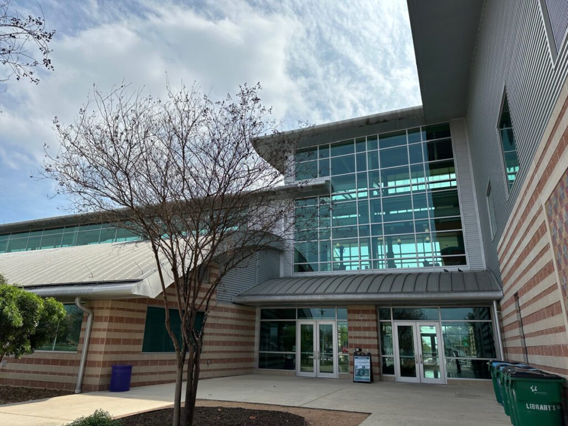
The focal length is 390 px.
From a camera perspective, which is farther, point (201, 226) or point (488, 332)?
point (488, 332)

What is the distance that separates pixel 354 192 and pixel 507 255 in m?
10.4

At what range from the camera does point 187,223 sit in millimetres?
7492

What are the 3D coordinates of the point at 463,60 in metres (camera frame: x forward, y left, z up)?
(14.71, -6.84, 5.82)

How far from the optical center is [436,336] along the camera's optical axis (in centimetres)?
1569

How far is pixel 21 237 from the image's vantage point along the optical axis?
30.7 m

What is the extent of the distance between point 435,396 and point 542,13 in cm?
1041

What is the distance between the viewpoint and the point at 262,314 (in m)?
19.2

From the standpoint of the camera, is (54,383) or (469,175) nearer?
(54,383)

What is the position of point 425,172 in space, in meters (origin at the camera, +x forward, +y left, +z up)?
(19.62, -7.21, 2.07)

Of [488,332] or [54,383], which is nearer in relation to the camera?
[54,383]

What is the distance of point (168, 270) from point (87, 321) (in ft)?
9.32

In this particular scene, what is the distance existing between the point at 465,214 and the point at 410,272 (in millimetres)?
3835

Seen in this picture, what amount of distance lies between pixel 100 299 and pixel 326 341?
9857mm

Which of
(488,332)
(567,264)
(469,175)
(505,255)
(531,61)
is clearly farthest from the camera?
(469,175)

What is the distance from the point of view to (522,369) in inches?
259

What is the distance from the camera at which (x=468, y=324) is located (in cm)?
1541

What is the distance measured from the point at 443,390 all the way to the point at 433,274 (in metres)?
5.03

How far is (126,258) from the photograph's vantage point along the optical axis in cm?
1501

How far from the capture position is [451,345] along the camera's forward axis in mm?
15477

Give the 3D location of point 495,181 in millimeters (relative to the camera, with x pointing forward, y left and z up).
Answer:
(11727, -6429, 969)

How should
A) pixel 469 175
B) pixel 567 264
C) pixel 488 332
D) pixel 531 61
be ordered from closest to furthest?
1. pixel 567 264
2. pixel 531 61
3. pixel 488 332
4. pixel 469 175

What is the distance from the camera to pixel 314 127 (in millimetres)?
20734
